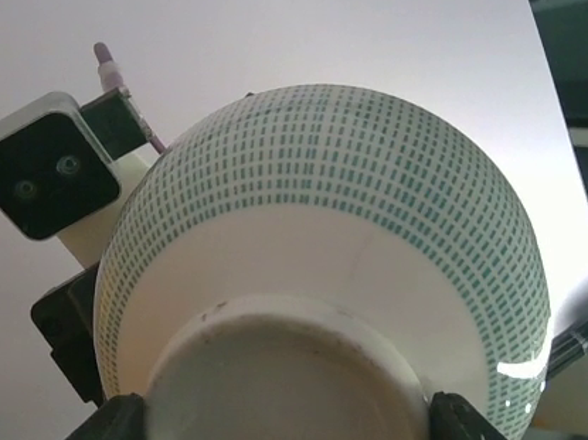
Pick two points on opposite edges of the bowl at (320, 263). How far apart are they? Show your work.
True span ≈ 8.5 cm
Edge pixels: (148, 418), (519, 202)
Apparent span = √((519 − 148)² + (418 − 202)²) = 429 px
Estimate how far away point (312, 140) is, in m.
0.11
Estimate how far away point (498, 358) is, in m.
0.11
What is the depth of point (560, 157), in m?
0.87
